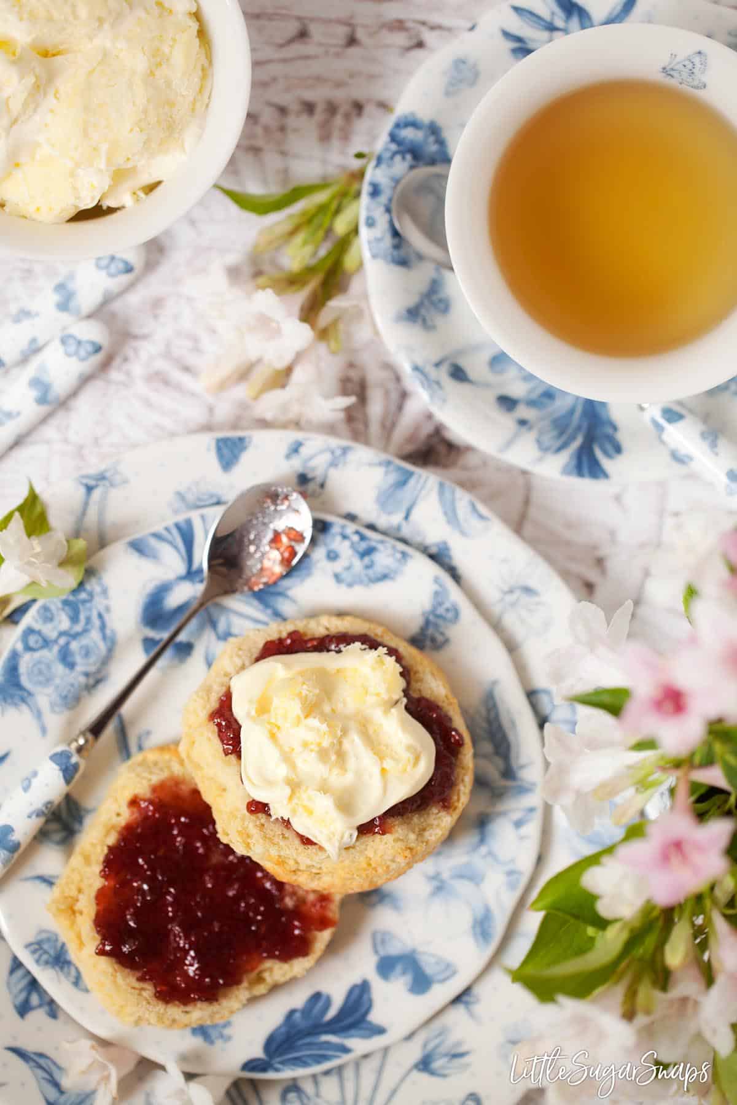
required jaw opening for the scone half with jam at (x=179, y=906): 2 inches
camera depth of the scone half with jam at (x=179, y=906): 13 inches
Euclidean distance the scone half with clotted cream at (x=330, y=751) to the scone half with jam at (x=179, y=906): 2 inches
the scone half with clotted cream at (x=330, y=751) distance to camera: 12 inches
